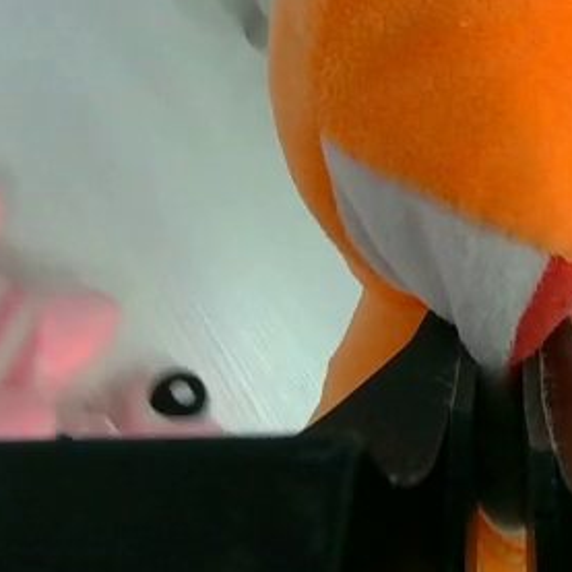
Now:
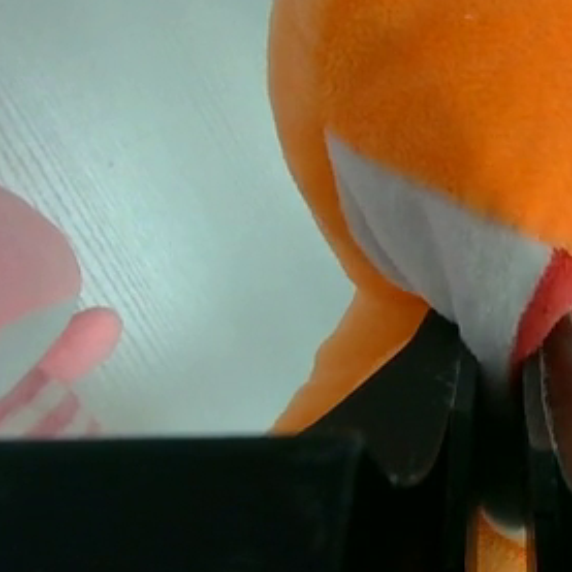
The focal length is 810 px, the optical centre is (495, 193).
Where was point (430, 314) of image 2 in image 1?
on the gripper
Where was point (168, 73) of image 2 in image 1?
[350, 308]
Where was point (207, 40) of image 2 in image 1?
hidden
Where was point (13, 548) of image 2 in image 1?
on the gripper
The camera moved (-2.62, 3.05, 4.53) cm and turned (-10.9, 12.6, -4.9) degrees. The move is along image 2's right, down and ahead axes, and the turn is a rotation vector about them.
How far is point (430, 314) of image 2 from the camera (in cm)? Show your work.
In image 1: it moves with the camera, so can't triangulate
Depth by eye ~ 11.7 cm
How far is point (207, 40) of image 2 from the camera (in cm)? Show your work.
In image 1: hidden, so can't triangulate
Depth by eye ~ 45.7 cm
